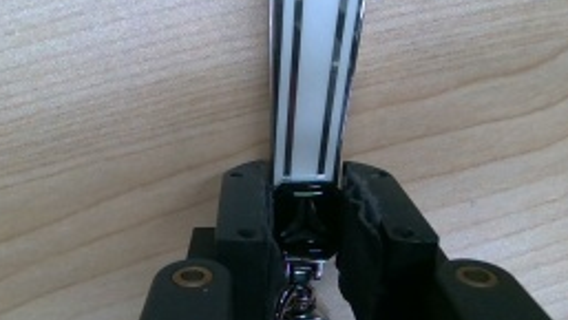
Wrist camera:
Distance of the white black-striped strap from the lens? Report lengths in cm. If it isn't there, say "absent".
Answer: 8.4 centimeters
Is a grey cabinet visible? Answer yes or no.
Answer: no
